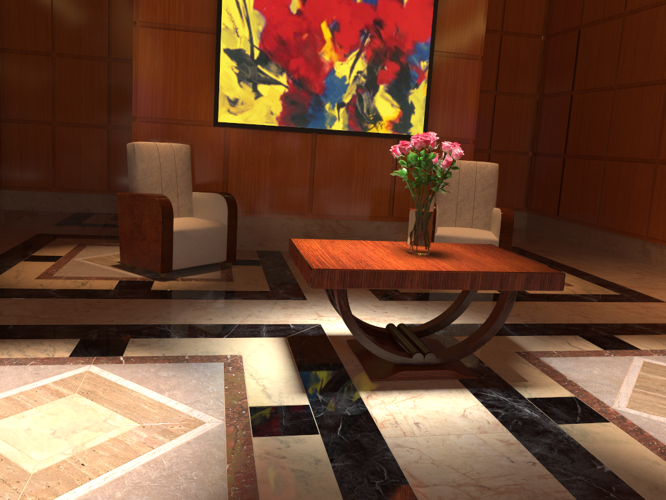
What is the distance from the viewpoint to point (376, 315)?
142 inches

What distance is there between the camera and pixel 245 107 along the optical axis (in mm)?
5139

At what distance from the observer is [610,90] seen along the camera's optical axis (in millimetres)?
6624

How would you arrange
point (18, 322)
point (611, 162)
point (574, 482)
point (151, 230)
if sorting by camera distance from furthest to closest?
point (611, 162)
point (151, 230)
point (18, 322)
point (574, 482)

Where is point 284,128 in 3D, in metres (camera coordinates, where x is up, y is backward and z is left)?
(0.89, -5.23, 0.44)

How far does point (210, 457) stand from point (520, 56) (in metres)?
7.42

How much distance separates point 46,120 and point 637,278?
262 inches

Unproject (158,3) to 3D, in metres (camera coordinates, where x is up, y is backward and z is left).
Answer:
(1.91, -4.92, 1.49)

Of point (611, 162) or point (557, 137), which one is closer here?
point (611, 162)

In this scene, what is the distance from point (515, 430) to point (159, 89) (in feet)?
13.4

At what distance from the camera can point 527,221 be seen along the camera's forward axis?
8.37 metres

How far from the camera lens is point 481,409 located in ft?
7.81

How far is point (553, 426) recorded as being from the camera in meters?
2.27

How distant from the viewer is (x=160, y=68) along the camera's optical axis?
501 cm

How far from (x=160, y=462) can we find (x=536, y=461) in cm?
128

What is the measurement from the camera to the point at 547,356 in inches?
121

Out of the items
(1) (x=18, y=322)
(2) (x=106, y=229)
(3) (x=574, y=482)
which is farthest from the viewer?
(2) (x=106, y=229)

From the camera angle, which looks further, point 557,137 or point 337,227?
point 557,137

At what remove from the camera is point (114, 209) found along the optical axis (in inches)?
285

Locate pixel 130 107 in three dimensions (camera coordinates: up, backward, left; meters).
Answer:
(1.46, -7.05, 2.48)

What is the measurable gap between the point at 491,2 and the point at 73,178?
587cm

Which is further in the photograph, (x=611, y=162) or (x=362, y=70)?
(x=611, y=162)

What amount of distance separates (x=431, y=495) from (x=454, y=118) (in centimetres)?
436
